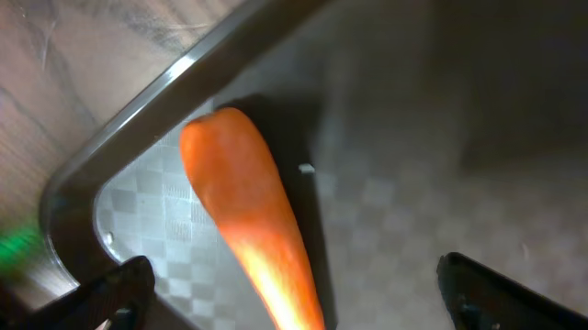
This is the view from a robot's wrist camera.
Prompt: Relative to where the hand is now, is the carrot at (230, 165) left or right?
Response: Should be left.

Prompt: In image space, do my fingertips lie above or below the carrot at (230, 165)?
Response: The fingertips appear below the carrot at (230, 165) in the image.

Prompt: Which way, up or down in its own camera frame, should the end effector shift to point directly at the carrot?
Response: Go up.

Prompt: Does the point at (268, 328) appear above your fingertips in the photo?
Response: No.

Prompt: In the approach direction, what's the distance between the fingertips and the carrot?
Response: Close to 2.3 centimeters.

